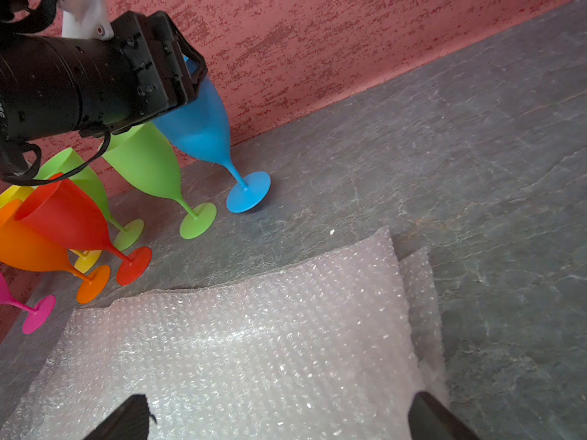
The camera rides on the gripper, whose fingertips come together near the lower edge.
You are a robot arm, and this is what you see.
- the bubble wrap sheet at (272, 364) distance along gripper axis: 5 in
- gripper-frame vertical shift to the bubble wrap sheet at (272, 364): 4 in down
